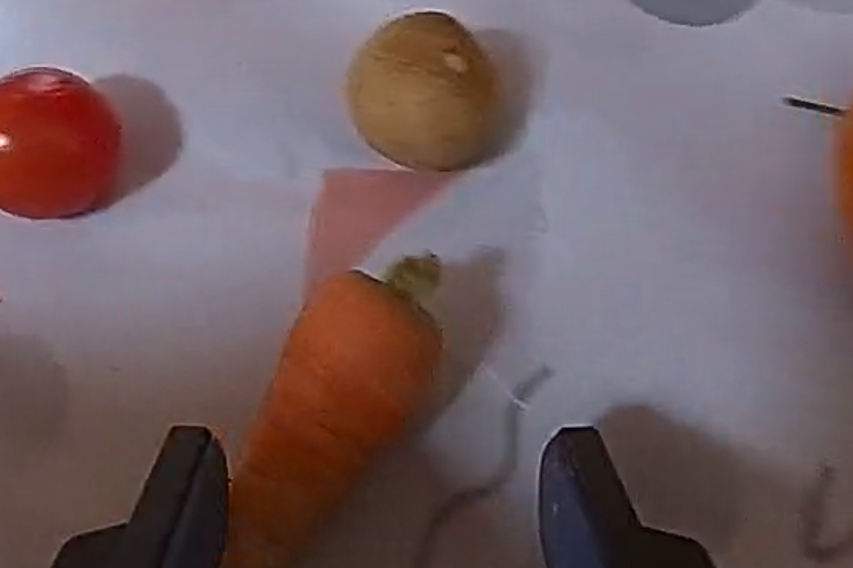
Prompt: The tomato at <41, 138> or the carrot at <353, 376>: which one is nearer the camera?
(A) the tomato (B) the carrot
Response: B

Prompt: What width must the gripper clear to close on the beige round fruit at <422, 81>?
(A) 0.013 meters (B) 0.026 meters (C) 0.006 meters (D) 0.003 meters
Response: B

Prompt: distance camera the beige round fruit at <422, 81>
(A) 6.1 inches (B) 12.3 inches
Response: A

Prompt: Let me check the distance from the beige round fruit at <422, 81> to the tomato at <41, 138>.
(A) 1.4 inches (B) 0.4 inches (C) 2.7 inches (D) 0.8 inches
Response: C

